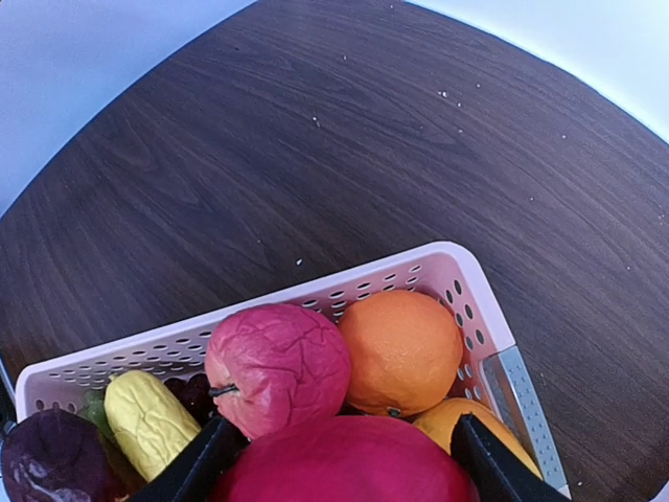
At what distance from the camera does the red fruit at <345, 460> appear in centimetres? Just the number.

7.0

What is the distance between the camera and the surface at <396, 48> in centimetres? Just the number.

38.3

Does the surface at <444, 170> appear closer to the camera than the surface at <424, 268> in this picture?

No.

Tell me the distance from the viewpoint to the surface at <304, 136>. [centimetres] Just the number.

32.4

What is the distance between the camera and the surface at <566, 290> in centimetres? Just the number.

24.6

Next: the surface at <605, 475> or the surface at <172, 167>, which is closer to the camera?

surface at <605, 475>

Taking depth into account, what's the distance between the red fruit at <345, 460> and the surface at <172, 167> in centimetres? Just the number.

32.6

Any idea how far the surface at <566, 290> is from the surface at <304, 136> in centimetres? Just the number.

26.9

